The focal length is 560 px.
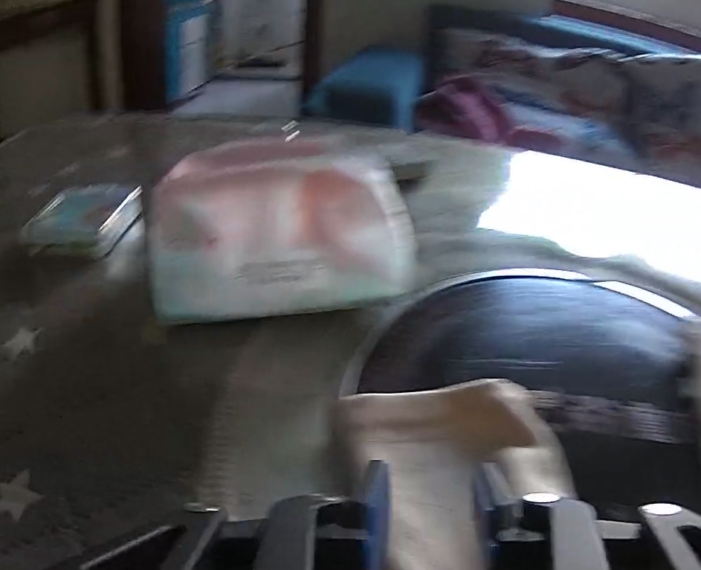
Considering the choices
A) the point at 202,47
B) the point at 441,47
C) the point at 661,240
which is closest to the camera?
the point at 661,240

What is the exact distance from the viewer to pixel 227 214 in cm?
24.2

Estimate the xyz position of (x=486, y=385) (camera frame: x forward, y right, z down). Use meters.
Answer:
(0.213, 0.054, 0.040)

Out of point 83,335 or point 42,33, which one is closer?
point 83,335

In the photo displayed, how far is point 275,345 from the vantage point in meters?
0.25

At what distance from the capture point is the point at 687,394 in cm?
23.1

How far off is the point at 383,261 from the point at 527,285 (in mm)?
99

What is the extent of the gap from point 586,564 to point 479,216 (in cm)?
31.9

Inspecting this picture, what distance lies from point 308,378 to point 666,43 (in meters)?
2.17

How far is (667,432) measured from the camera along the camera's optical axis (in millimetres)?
210

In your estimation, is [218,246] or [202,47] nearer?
[218,246]

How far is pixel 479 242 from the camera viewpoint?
34.0cm

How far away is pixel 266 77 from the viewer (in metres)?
3.52

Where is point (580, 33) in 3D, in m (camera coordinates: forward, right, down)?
(1.537, 0.702, -0.828)

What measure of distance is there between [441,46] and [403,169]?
1388 millimetres

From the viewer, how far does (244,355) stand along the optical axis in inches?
9.67

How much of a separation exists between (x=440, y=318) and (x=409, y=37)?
1717mm

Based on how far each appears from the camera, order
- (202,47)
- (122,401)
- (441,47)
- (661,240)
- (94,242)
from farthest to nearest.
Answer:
(202,47)
(441,47)
(661,240)
(94,242)
(122,401)

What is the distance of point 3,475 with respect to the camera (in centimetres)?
18.0

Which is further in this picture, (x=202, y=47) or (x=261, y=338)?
(x=202, y=47)

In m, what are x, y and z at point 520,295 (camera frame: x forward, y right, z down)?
(0.295, 0.094, 0.005)

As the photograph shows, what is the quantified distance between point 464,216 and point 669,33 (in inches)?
79.38

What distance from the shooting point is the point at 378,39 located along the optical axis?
1783 mm
